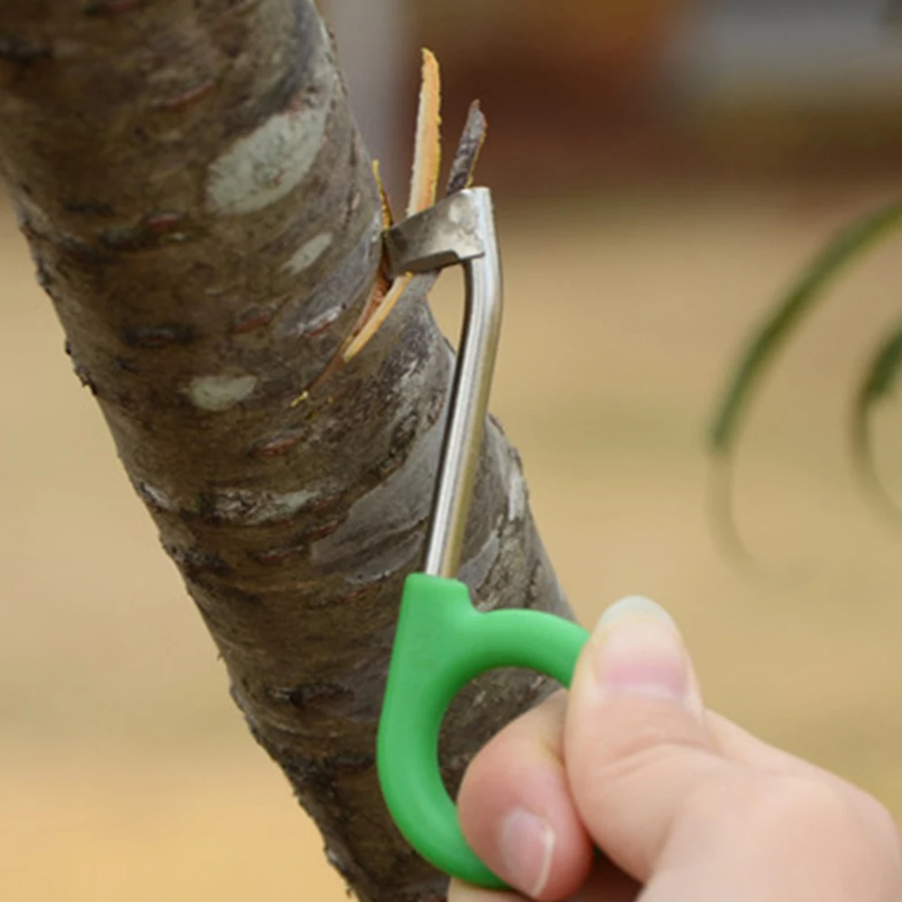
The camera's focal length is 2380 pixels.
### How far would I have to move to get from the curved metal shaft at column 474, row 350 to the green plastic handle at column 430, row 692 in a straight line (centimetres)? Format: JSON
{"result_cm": 5.7}

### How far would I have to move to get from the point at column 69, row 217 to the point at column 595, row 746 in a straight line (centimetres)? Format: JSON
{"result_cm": 11.9}

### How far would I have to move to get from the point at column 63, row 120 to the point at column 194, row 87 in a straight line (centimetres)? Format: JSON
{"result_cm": 1.9}

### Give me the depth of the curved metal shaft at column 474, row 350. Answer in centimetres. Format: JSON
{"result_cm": 39.8}

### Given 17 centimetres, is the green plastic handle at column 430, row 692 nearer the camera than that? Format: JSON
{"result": false}

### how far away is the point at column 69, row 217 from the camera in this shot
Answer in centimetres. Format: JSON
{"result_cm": 35.0}

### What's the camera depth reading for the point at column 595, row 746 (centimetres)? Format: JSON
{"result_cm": 38.3}

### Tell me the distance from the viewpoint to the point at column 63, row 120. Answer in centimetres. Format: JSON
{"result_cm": 33.3}

